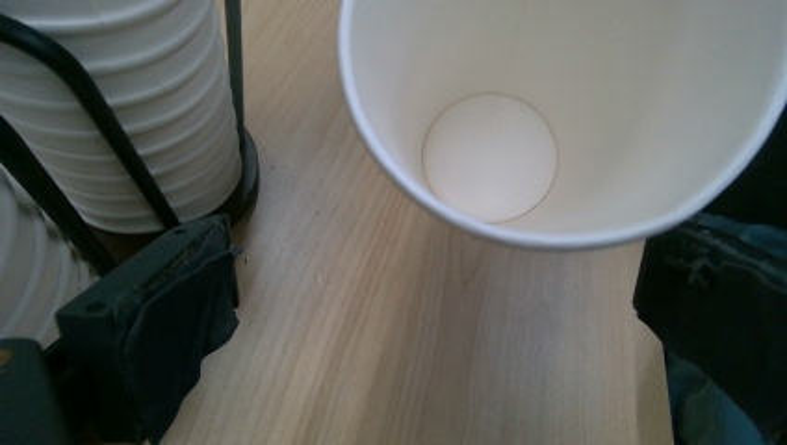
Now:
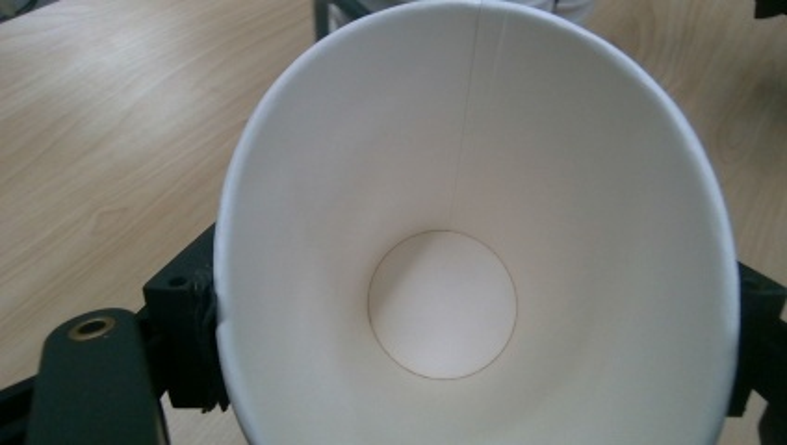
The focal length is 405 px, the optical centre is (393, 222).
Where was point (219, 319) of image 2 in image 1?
moved
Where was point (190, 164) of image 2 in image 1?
out of view
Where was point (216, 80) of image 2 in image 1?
out of view
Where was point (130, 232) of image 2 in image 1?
out of view
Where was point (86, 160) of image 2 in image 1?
out of view
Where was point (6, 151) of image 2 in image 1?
out of view
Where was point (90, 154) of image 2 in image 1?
out of view
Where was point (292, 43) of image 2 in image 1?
out of view
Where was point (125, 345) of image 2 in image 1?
on the gripper
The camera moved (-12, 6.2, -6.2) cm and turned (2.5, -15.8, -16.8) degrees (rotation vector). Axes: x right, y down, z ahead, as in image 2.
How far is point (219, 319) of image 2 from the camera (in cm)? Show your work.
Match in image 1: it moved, so can't triangulate
Depth ≈ 6.6 cm
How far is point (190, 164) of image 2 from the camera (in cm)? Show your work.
Match in image 1: out of view, so can't triangulate
Depth ≈ 24.9 cm
